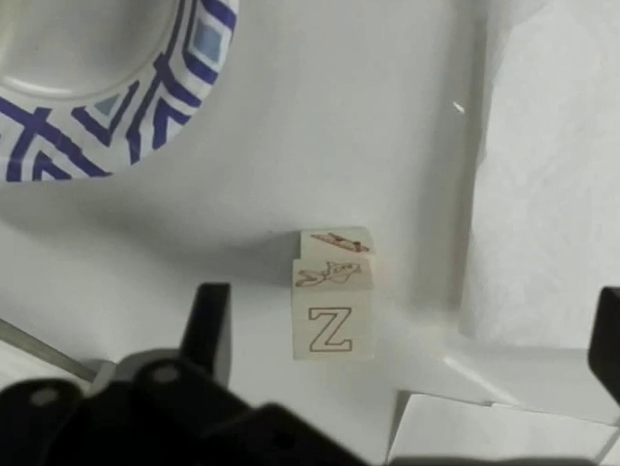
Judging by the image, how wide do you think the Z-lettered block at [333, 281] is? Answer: 0.033 metres.
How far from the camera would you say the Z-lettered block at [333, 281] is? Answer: 0.274 metres.
